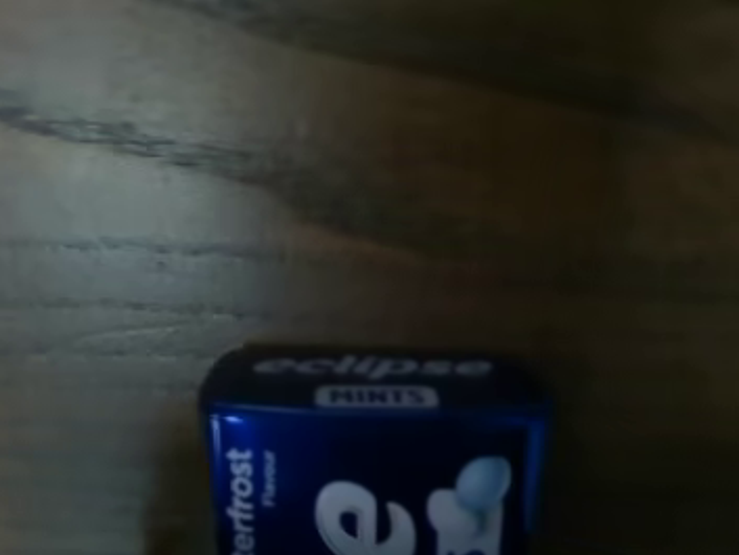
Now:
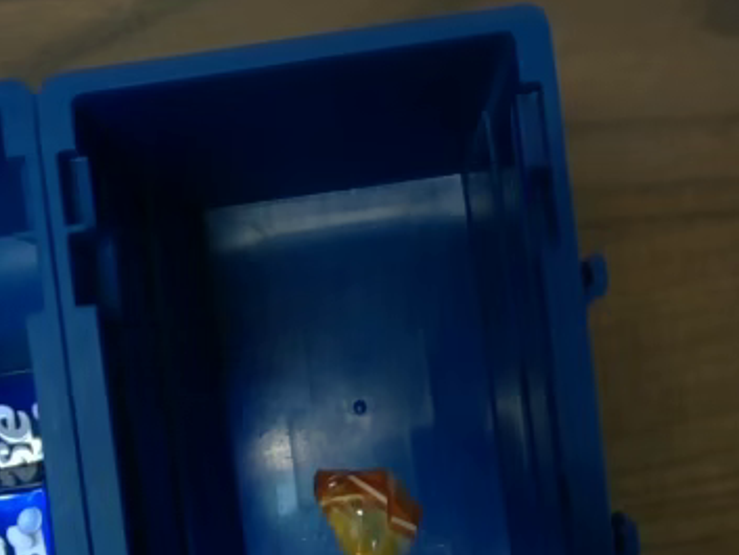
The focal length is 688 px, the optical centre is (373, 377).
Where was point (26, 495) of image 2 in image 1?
moved
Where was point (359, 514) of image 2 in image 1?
moved
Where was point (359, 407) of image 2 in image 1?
out of view
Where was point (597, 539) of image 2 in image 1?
moved
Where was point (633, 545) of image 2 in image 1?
moved
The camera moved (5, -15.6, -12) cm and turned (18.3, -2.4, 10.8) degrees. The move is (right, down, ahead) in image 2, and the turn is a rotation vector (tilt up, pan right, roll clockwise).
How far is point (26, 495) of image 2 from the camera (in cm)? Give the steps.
Same point in image 1: it moved, so can't triangulate
Estimated depth ≈ 16.1 cm
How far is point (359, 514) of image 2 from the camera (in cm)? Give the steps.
Same point in image 1: it moved, so can't triangulate
Estimated depth ≈ 8.8 cm
